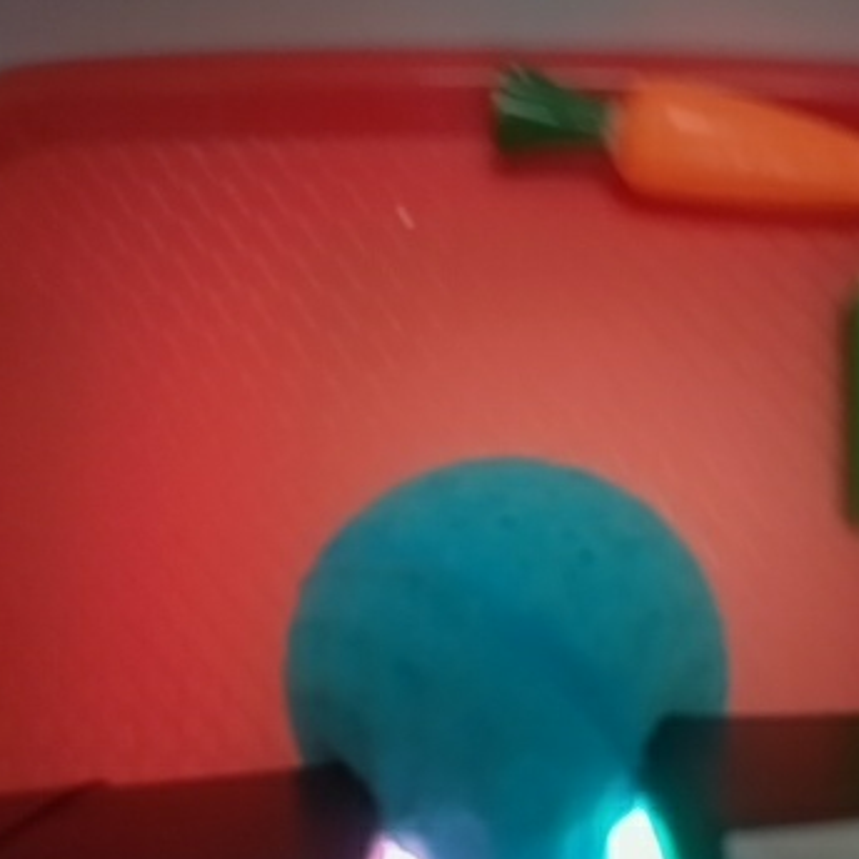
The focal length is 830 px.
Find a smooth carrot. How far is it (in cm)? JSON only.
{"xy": [685, 141], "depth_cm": 20.5}
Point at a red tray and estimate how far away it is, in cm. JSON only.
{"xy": [173, 308], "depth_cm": 22.4}
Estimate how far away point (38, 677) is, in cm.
21.2
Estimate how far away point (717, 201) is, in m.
0.218
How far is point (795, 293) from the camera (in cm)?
21.7
